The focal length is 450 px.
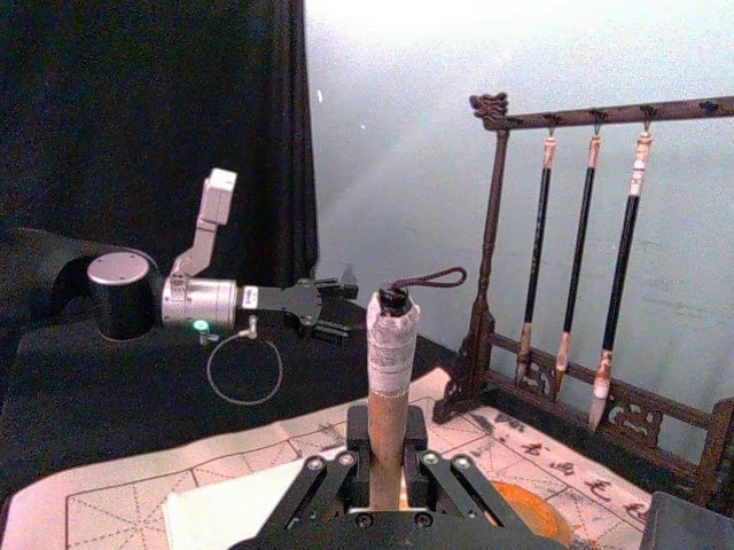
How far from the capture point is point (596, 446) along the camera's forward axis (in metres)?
0.484

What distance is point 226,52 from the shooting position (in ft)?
3.247

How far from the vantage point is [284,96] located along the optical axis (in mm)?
1056

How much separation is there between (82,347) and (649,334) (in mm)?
788

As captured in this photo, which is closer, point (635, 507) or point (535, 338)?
point (635, 507)

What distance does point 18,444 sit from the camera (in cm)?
46.1

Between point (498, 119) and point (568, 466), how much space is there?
0.364 metres

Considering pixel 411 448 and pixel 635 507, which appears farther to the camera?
pixel 635 507

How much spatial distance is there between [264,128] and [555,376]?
877 mm

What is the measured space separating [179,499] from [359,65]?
0.811 m

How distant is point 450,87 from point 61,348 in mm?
734

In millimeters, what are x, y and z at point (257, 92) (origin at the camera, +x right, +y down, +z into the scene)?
(-248, -426, 1044)

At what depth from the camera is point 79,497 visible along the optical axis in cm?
38.3

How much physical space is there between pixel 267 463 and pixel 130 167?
72.7 centimetres

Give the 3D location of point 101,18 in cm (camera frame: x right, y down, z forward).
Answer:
(-49.9, -48.8, 84.9)

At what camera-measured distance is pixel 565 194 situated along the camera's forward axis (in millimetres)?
558

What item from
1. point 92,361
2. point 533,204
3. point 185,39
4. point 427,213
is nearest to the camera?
point 533,204

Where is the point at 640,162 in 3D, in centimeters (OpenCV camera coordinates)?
(22.2, -9.1, 36.0)

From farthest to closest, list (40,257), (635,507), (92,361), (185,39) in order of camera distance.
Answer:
(185,39) > (92,361) > (40,257) > (635,507)

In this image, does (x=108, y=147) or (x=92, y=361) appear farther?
(x=108, y=147)

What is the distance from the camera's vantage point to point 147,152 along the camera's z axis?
0.926 metres

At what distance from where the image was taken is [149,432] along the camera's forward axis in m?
0.486

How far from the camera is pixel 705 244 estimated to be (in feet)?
1.438
